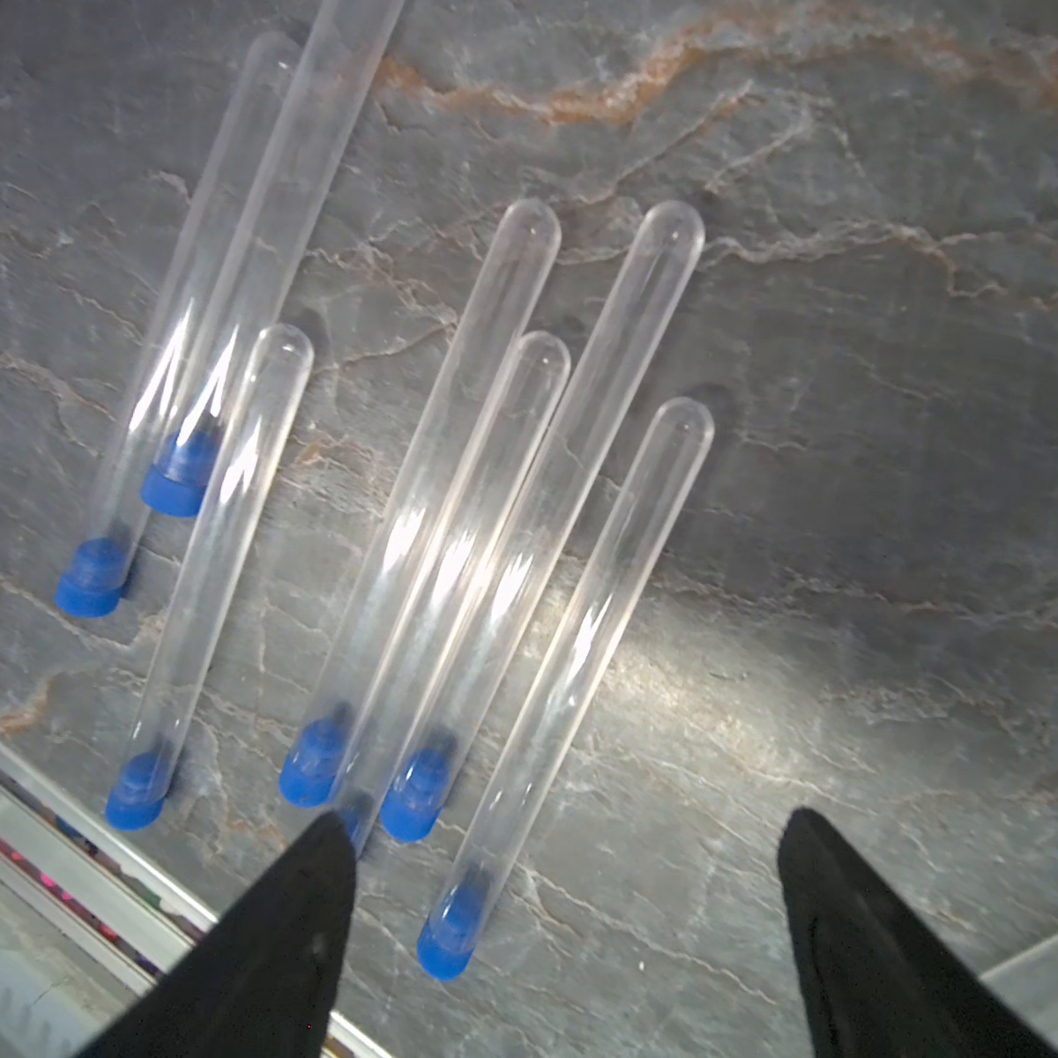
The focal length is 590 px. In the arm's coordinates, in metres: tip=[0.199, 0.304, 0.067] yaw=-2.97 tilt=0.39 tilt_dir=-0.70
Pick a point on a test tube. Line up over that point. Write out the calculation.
Test tube: pixel (679, 435)
Going straight down, the gripper lands at: (624, 692)
Gap right in the image: about 0.011 m
Gap up in the image: about 0.060 m
Image right, in the arm's axes = (cos(yaw), sin(yaw)) = (cos(-2.97), sin(-2.97)) = (-0.985, -0.171)
Image up, in the arm's axes = (-sin(yaw), cos(yaw)) = (0.171, -0.985)
Move = gap right * image right + gap up * image up = 0.011 * (-0.985, -0.171) + 0.060 * (0.171, -0.985) = (-0.001, -0.061) m
Goal = tip + move = (0.199, 0.304) + (-0.001, -0.061) = (0.198, 0.243) m
Length of the move = sqrt((-0.001)^2 + (-0.061)^2) = 0.061 m
Lined up before moving (within 0.02 m)? 0.061 >= 0.02, so no
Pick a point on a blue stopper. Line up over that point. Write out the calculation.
Blue stopper: pixel (92, 582)
Going straight down, the gripper lands at: (624, 692)
Gap right in the image: about -0.157 m
Gap up in the image: about 0.017 m
Image right, in the arm's axes = (cos(yaw), sin(yaw)) = (cos(-2.97), sin(-2.97)) = (-0.985, -0.171)
Image up, in the arm's axes = (-sin(yaw), cos(yaw)) = (0.171, -0.985)
Move = gap right * image right + gap up * image up = -0.157 * (-0.985, -0.171) + 0.017 * (0.171, -0.985) = (0.158, 0.010) m
Goal = tip + move = (0.199, 0.304) + (0.158, 0.010) = (0.357, 0.314) m
Length of the move = sqrt(0.158^2 + 0.010^2) = 0.158 m
Lined up before moving (within 0.02 m)? 0.158 >= 0.02, so no
